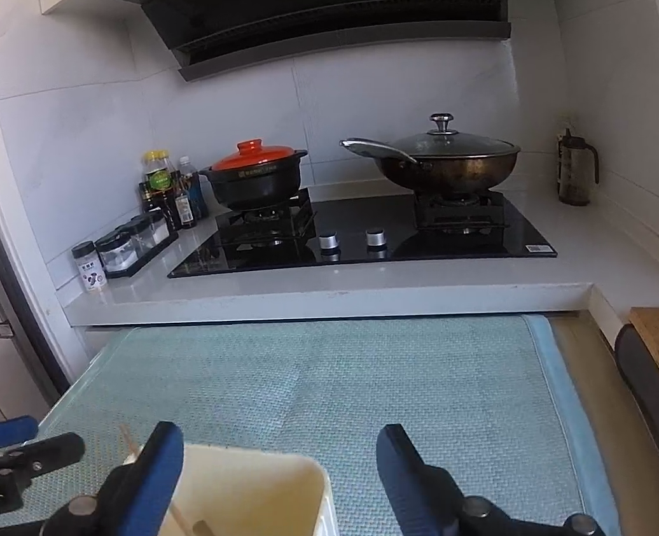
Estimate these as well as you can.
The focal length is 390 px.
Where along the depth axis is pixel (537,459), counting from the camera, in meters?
0.330 m

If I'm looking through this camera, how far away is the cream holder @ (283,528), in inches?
10.0 in

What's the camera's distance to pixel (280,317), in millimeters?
627 mm

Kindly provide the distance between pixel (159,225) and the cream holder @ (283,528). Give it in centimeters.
87.7 cm

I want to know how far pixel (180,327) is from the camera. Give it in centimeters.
66.8 cm

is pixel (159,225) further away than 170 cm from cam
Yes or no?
no

